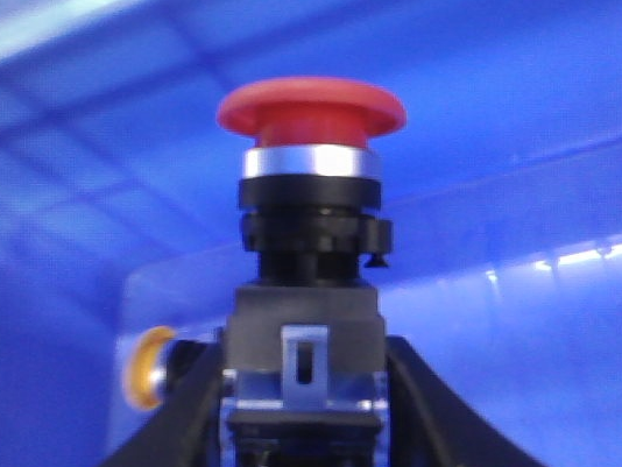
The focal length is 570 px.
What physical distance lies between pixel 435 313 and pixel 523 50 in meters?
0.115

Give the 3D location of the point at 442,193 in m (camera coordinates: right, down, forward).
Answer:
(0.063, -0.019, 0.277)

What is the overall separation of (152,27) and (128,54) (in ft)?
0.046

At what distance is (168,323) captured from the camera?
303 mm

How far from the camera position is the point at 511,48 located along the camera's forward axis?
20.0 cm

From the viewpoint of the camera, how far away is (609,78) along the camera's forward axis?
0.219m

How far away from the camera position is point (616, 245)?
0.242 meters

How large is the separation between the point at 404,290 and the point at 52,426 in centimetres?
17.0

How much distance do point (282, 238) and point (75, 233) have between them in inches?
8.23

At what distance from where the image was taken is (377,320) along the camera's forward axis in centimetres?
9.7

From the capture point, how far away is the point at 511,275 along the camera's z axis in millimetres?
253

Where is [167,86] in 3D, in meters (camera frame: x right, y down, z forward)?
(-0.050, -0.051, 0.200)

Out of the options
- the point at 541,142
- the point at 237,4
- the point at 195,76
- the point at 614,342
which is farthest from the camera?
the point at 541,142

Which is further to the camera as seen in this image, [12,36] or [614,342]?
[614,342]

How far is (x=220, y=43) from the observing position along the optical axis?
0.608ft

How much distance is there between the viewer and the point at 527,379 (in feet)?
0.771

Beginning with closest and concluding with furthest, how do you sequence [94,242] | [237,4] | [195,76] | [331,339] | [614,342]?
[331,339]
[237,4]
[195,76]
[614,342]
[94,242]

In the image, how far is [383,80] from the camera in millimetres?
207

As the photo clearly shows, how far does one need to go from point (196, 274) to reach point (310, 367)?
0.717ft

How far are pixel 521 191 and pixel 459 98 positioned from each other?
0.220ft

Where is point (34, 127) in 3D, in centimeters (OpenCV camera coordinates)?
(-10.3, -3.9, 21.1)

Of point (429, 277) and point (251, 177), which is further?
point (429, 277)

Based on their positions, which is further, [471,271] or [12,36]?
[471,271]
